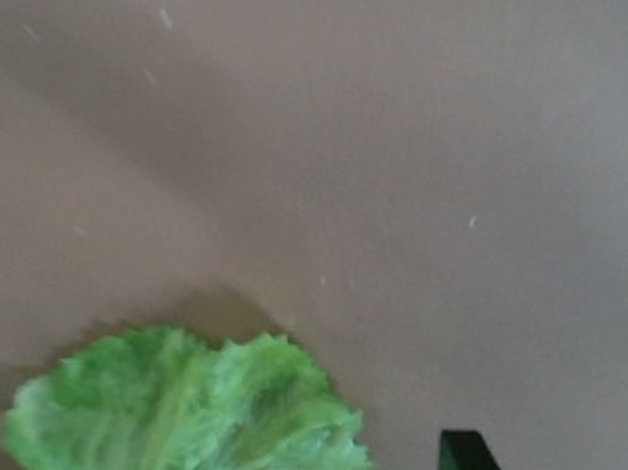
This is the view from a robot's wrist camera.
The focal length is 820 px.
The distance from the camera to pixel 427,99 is twenty-four centimetres.
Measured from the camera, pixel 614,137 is twenty-five centimetres away.
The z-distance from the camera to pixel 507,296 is twenty-seven centimetres.
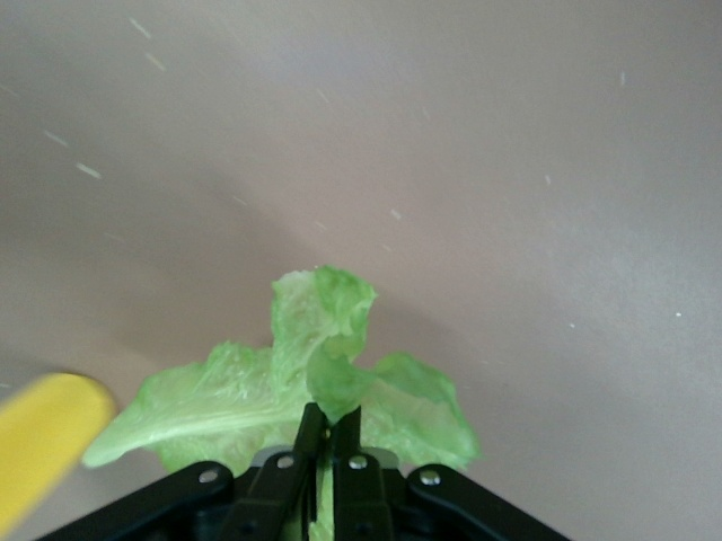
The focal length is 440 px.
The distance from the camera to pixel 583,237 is twenty-three centimetres.
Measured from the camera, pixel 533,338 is twenty-four centimetres away.
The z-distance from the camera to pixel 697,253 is twenty-three centimetres.
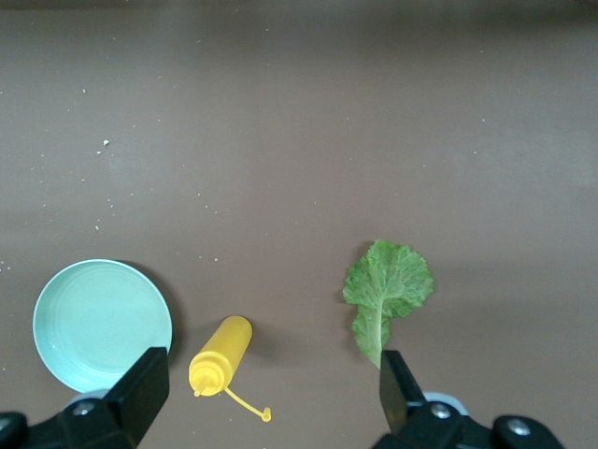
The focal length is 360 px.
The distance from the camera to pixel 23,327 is fifty-three centimetres.
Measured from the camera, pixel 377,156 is fifty-one centimetres away.
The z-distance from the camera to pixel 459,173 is fifty centimetres.
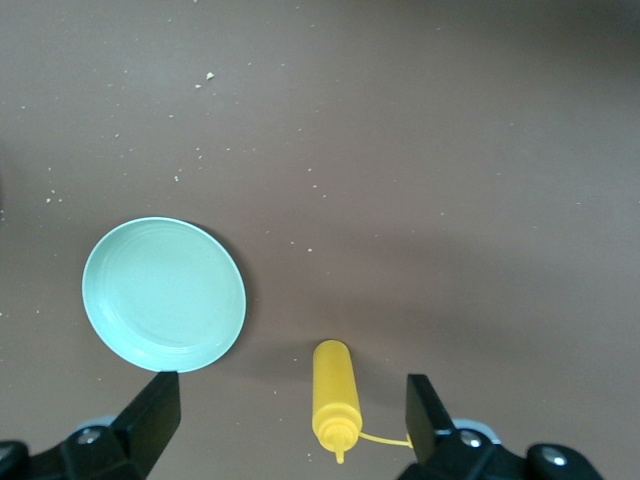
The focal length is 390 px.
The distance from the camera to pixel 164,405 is fourteen centimetres.
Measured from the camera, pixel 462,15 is forty-one centimetres away.
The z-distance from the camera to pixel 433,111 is forty-three centimetres.
